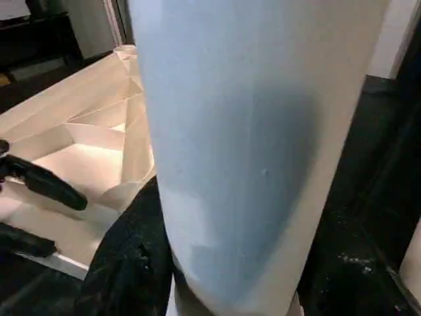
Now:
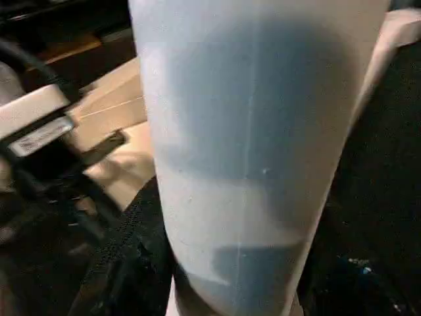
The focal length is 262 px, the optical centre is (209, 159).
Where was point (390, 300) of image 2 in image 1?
on the gripper
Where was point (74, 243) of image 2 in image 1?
out of view
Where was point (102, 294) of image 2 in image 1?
on the gripper
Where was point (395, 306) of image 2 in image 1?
on the gripper
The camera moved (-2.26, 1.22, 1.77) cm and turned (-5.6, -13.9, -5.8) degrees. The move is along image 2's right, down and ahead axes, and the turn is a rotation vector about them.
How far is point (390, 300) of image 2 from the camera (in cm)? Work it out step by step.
In image 1: it moves with the camera, so can't triangulate
Depth by eye ≈ 5.3 cm
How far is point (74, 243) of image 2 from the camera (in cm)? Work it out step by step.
In image 1: out of view, so can't triangulate
Depth by eye ≈ 21.7 cm
